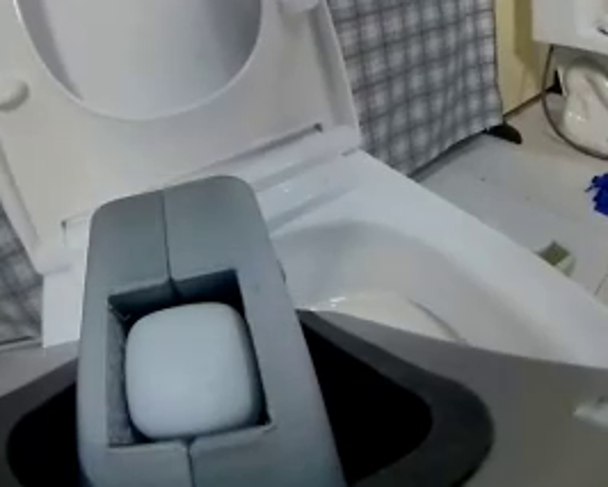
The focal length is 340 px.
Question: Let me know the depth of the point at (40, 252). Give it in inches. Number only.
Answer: 10.1

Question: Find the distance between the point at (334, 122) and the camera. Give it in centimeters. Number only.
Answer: 37.3

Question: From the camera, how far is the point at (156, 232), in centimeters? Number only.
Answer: 9.3

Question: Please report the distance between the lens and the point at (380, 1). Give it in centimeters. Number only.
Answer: 64.8

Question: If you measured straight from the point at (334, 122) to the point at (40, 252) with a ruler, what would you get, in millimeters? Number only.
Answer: 331

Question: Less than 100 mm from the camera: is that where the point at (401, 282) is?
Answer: no

